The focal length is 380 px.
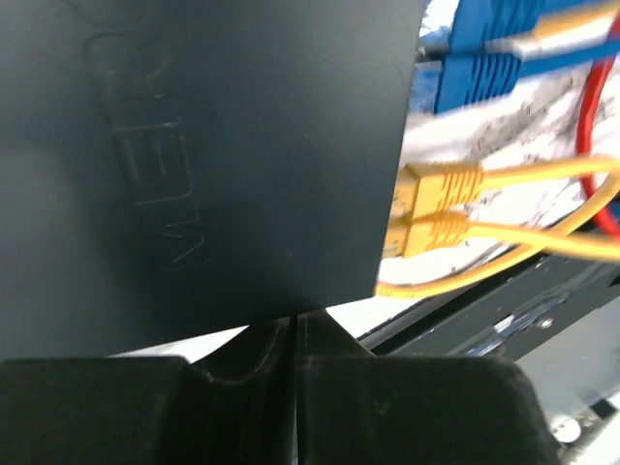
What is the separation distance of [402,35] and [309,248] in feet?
0.151

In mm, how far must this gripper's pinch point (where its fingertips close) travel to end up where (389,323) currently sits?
76

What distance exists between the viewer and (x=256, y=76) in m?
0.063

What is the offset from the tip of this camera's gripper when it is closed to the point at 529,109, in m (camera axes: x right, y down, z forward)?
(0.093, -0.069, 0.000)

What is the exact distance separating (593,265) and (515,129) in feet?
0.593

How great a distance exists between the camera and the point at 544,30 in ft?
0.415

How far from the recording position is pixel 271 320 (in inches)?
3.81

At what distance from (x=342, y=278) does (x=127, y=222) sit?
0.051m

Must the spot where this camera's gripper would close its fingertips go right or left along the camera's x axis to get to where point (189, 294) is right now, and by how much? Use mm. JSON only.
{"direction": "left", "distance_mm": 21}

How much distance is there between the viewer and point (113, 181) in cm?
6.5

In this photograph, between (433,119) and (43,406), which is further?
(433,119)

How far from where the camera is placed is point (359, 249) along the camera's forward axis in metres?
0.091

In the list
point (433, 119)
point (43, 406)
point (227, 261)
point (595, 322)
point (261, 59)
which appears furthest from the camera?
point (595, 322)

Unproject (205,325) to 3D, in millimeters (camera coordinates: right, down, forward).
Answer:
(-26, 22, 92)

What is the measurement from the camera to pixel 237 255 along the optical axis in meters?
0.081

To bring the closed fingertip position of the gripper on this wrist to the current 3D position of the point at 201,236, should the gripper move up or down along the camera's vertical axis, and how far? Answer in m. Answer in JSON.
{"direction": "up", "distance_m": 0.019}

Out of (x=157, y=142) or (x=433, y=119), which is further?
(x=433, y=119)

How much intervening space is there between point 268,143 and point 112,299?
4.7cm

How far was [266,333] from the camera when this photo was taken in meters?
0.090

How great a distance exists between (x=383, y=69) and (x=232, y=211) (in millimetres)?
39

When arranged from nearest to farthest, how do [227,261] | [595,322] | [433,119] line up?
[227,261] < [433,119] < [595,322]

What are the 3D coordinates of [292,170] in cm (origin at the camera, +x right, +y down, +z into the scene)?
(-0.4, -1.3, 7.3)

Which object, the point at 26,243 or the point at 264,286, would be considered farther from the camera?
the point at 264,286

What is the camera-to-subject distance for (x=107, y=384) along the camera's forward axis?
0.032 meters

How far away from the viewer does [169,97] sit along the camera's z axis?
6.0 cm

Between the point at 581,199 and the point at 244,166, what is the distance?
216mm

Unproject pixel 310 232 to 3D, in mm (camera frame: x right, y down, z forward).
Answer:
(0, -1, 83)
